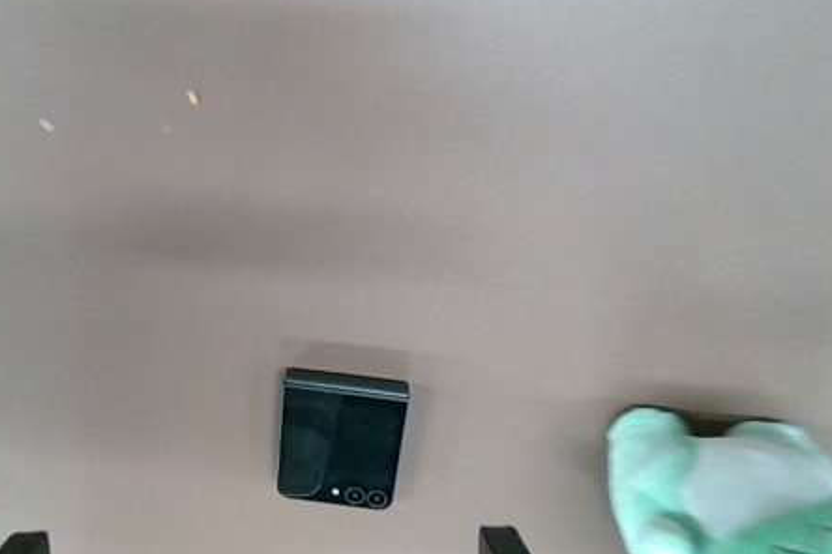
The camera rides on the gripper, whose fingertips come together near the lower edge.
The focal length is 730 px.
how much to move the arm left or right and up or down so it lines up with the green plush toy seen at <765, 547> Right: 18.6 centimetres, then down: 5.7 centimetres
how far ahead of the gripper tips is the green plush toy seen at <765, 547> along its axis 10.6 centimetres
